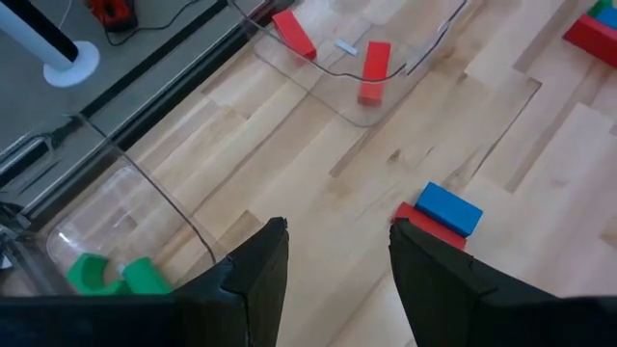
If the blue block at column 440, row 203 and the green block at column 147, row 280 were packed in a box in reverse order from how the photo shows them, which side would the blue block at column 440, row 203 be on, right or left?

left

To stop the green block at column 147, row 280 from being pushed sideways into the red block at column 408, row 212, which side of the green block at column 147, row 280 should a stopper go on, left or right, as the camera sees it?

right

